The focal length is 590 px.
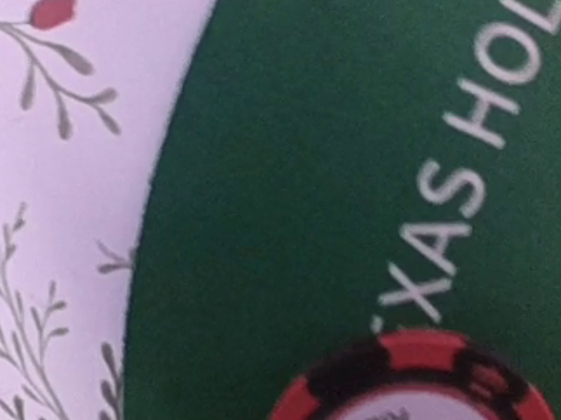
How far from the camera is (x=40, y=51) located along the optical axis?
0.343 ft

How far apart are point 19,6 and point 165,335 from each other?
6.9cm

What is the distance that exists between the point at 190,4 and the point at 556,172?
0.225 feet

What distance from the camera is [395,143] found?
9.3 cm

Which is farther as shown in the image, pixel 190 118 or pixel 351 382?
pixel 190 118

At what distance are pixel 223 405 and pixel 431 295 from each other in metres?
0.041

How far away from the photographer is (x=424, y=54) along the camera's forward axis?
0.299 feet

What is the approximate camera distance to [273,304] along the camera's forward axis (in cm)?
9.8

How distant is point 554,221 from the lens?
0.089m

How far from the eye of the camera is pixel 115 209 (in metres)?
0.104

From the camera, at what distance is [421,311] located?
9.4cm

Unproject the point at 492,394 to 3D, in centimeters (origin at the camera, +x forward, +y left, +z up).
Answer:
(6.7, -2.6, -2.3)

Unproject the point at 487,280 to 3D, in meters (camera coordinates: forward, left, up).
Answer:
(0.092, -0.034, -0.012)

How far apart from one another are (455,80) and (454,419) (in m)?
0.052

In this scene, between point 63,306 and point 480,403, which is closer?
point 480,403

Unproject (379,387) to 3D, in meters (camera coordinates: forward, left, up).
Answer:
(0.069, -0.012, -0.022)

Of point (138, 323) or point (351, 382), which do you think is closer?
point (351, 382)

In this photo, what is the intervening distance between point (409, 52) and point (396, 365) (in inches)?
1.97

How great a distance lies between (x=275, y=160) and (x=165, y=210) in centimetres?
2.1

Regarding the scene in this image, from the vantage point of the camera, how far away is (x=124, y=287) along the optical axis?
0.105m

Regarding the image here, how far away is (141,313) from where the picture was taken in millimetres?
102
